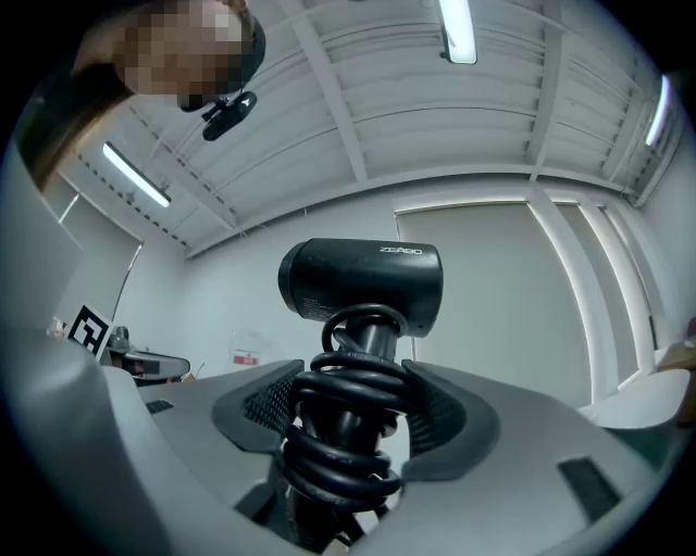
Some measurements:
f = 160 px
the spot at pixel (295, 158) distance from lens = 162.8 centimeters
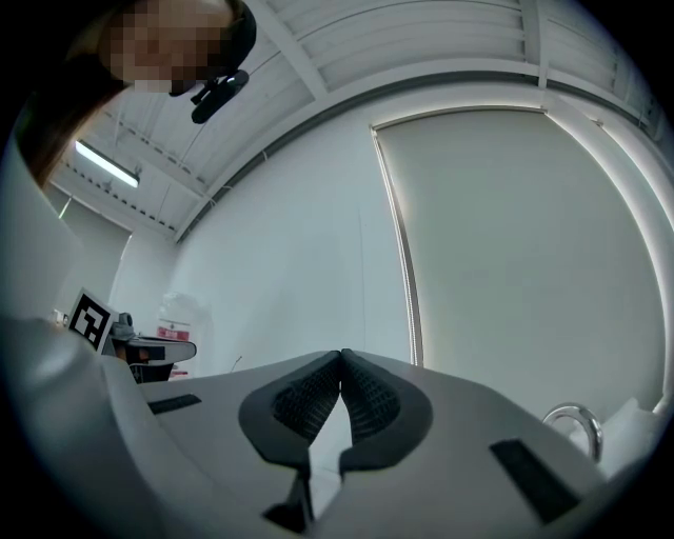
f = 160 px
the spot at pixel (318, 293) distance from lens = 47.2 centimeters
